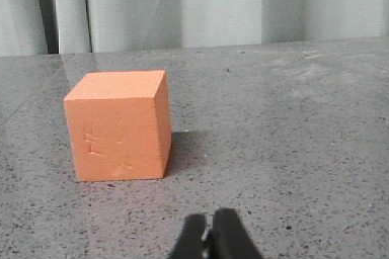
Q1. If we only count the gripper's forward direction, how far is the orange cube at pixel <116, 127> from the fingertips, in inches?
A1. 8.2 inches

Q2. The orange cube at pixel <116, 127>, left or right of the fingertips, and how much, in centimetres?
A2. 6.6 centimetres to the left

